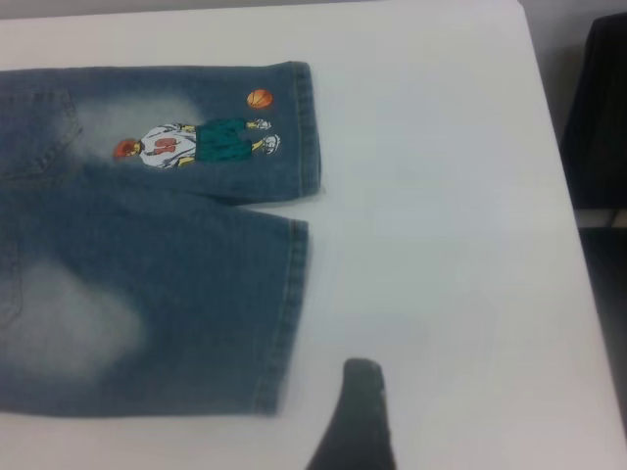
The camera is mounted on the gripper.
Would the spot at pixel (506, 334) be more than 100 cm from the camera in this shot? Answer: No.
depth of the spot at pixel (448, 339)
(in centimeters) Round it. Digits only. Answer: 47
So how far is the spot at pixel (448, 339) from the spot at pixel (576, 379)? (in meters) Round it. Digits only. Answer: 0.10
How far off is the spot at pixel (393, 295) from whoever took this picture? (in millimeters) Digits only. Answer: 494
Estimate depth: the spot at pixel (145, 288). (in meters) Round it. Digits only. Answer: 0.51
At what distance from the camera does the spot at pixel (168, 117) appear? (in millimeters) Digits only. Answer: 632
